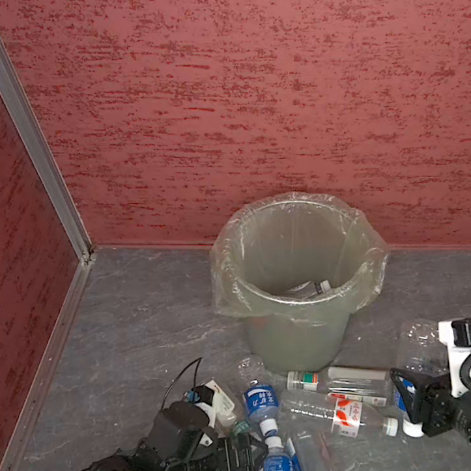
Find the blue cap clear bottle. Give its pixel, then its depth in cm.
(314, 455), 86.7 cm
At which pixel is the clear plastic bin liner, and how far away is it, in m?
(279, 259), 1.023 m
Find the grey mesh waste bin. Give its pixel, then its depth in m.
(297, 268), 1.008 m
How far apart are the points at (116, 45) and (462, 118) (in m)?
0.693
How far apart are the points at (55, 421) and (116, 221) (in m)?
0.520
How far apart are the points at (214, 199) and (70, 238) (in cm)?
39.7
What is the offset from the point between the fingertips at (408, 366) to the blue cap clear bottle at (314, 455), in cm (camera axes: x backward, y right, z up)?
-20.2, -12.3, -19.4
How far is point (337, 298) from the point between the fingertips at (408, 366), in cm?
17.4
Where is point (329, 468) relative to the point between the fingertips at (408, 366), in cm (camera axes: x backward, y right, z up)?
-19.4, -9.5, -21.5
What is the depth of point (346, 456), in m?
0.900
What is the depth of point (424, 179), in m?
1.095
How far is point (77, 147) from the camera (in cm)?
104.4
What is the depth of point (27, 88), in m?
0.944
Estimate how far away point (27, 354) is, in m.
1.027
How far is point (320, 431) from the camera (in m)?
0.921
